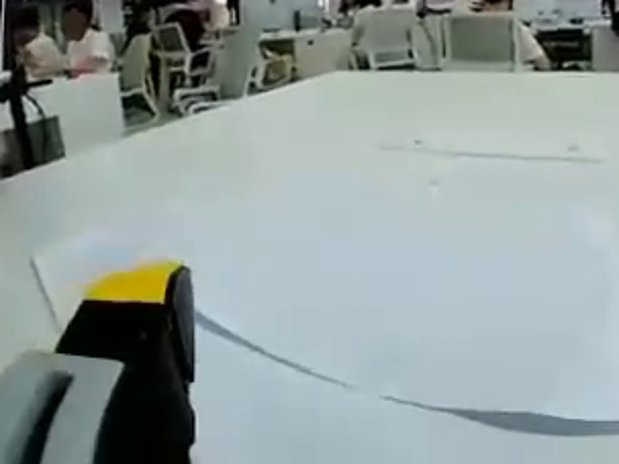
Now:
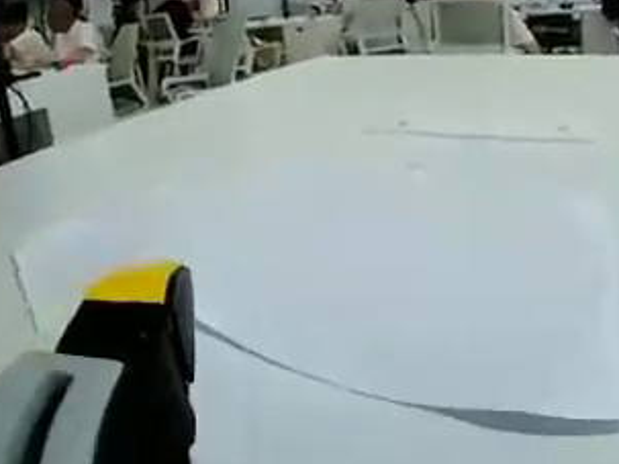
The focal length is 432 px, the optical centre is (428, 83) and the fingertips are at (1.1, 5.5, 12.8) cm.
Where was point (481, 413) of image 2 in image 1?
[487, 414]
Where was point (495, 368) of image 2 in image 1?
[504, 373]
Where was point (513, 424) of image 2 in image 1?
[520, 424]
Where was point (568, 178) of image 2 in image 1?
[578, 195]
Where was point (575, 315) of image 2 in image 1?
[581, 323]
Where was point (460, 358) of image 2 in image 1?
[470, 363]
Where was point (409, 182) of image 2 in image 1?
[418, 196]
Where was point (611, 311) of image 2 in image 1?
[616, 319]
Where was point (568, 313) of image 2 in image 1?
[575, 321]
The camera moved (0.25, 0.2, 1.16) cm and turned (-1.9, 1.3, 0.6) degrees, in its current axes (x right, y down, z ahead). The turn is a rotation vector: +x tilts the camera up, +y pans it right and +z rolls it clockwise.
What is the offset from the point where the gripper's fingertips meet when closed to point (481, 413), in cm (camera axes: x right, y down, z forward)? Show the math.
Same point in image 1: (487, 414)
Lens distortion: too large to triangulate
Estimated depth ≈ 14.3 cm
Right of the camera ≈ 2.2 cm
Down from the camera ≈ 14.1 cm
Offset = (right, down, depth) - fingertips = (2.2, 14.1, 14.3) - (1.1, 5.5, 12.8) = (1.1, 8.6, 1.5) cm
Would the fingertips close on that exact spot? no
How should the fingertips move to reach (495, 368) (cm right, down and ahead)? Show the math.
Same point in image 1: (504, 373)
Lens distortion: too large to triangulate
Estimated depth ≈ 17.0 cm
Right of the camera ≈ 3.2 cm
Down from the camera ≈ 13.5 cm
Offset = (right, down, depth) - fingertips = (3.2, 13.5, 17.0) - (1.1, 5.5, 12.8) = (2.1, 8.0, 4.2) cm
Would the fingertips close on that exact spot? no
